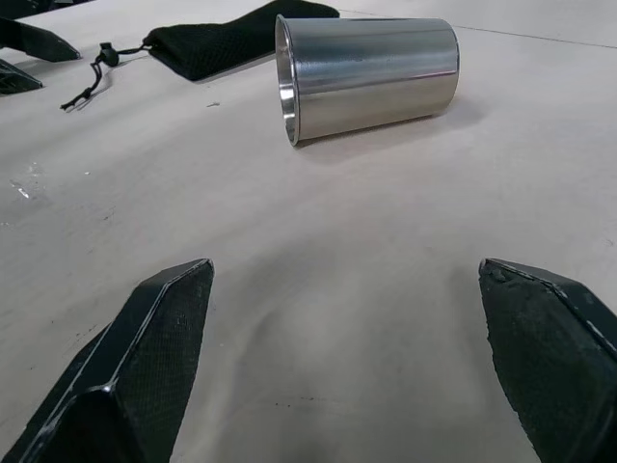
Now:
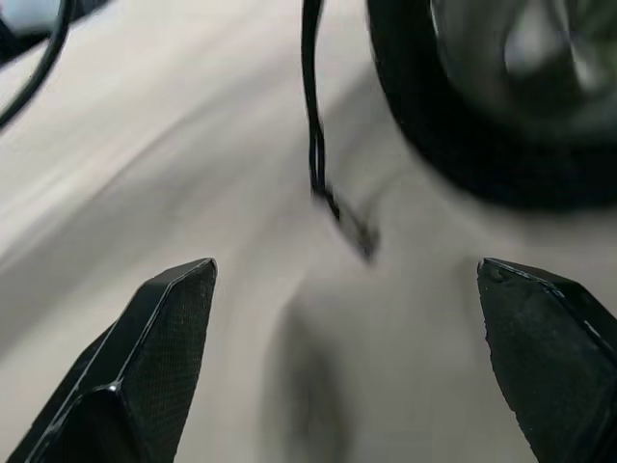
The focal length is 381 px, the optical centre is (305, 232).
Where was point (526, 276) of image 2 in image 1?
on the gripper
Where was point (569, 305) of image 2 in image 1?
on the gripper
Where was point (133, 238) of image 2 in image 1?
[148, 72]
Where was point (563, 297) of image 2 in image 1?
on the gripper
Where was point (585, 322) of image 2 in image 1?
on the gripper
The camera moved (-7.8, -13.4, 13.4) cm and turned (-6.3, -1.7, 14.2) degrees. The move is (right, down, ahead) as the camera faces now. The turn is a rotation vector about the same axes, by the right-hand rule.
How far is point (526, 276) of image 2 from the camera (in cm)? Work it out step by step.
Match in image 1: it moves with the camera, so can't triangulate
Depth by eye ≈ 7.6 cm
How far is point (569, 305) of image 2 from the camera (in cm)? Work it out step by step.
Match in image 1: it moves with the camera, so can't triangulate
Depth by eye ≈ 6.5 cm
